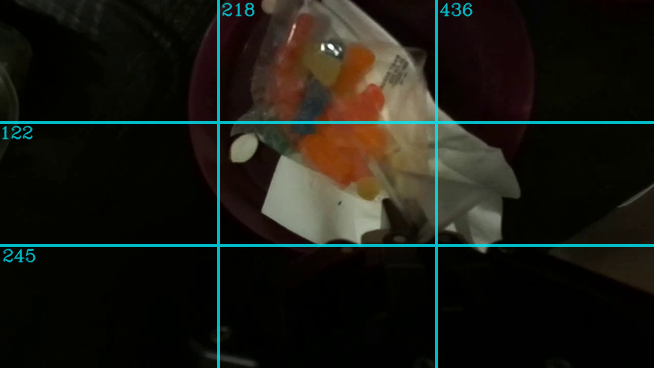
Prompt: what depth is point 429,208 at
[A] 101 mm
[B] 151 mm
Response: [B]

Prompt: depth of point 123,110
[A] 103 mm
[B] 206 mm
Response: [B]

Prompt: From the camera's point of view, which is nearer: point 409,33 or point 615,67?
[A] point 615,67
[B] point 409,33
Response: [B]

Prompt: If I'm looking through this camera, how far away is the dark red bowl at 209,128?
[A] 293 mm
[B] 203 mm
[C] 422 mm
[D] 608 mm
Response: [B]

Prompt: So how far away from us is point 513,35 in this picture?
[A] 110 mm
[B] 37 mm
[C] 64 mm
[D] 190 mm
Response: [D]

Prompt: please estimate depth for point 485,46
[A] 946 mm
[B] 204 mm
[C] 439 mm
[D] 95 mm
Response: [B]

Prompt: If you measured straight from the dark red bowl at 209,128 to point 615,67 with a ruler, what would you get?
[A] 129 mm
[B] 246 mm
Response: [B]

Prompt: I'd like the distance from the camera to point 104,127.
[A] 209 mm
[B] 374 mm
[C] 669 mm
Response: [A]

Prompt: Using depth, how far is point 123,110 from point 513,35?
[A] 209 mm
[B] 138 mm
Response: [A]

